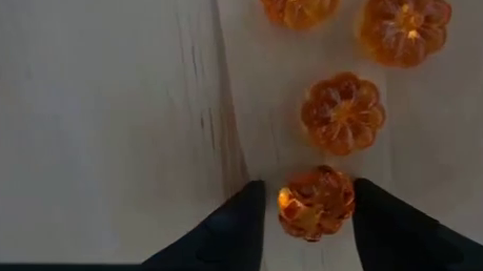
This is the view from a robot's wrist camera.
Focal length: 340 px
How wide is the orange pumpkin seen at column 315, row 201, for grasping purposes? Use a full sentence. The orange pumpkin seen at column 315, row 201 is roughly 0.022 meters across.
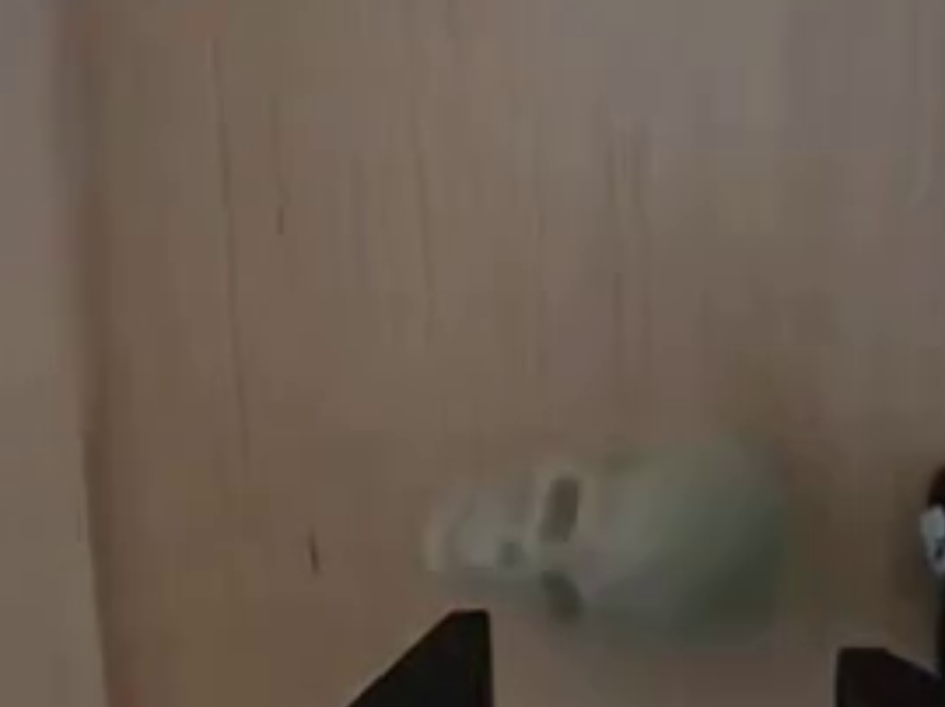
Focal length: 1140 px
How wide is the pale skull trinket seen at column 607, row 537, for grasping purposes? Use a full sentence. The pale skull trinket seen at column 607, row 537 is roughly 0.018 meters across.
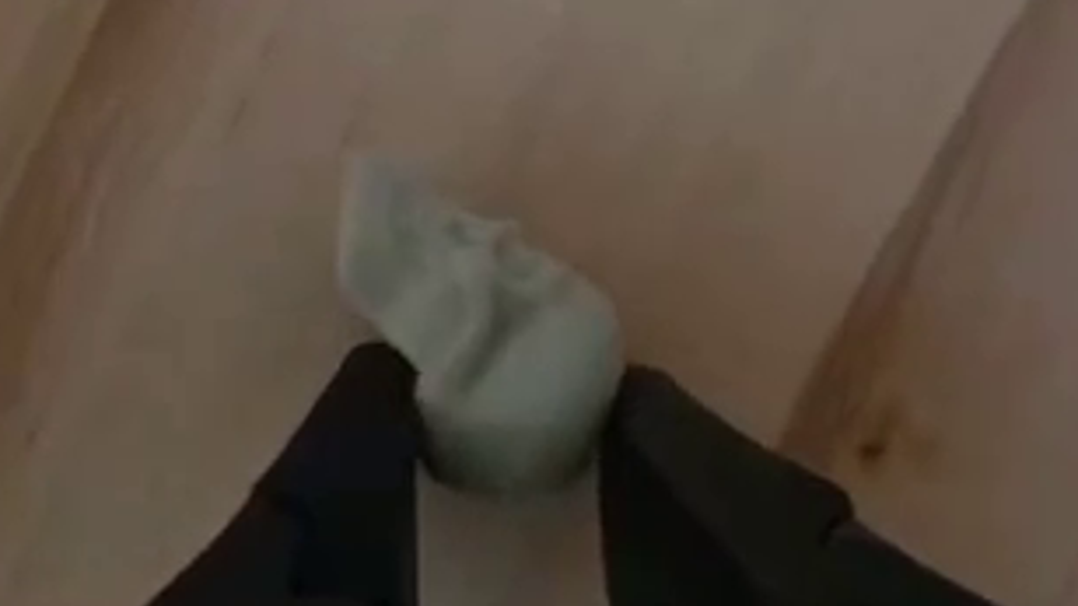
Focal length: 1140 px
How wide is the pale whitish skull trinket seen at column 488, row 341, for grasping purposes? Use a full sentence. The pale whitish skull trinket seen at column 488, row 341 is roughly 0.017 meters across.
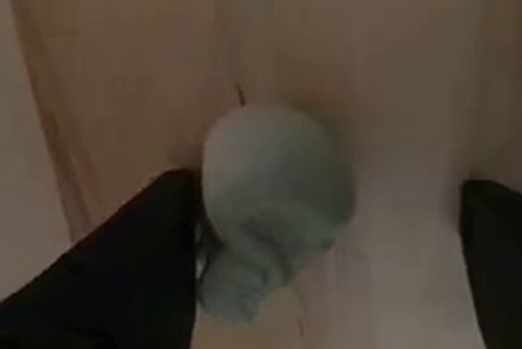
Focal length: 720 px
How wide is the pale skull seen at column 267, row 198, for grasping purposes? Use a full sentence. The pale skull seen at column 267, row 198 is roughly 0.020 meters across.
